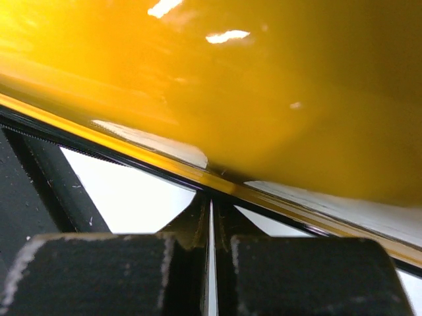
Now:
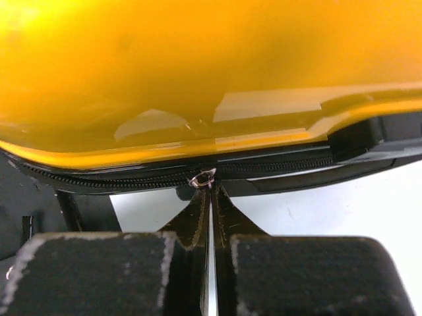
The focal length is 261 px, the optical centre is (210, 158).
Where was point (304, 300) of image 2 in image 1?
on the gripper
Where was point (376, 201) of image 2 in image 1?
out of view
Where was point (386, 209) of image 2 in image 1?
out of view
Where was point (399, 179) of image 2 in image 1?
out of view
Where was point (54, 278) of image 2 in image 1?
on the gripper
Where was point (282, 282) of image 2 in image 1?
on the gripper
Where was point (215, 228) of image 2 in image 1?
on the gripper
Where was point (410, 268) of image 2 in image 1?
out of view
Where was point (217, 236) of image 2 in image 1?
on the gripper
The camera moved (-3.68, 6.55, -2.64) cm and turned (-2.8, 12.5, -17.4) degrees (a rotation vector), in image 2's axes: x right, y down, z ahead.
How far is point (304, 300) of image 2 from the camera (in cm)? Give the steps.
In image 1: it moves with the camera, so can't triangulate
Estimated depth: about 3.0 cm
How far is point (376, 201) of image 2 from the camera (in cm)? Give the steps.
In image 1: out of view, so can't triangulate
Estimated depth: about 28.9 cm
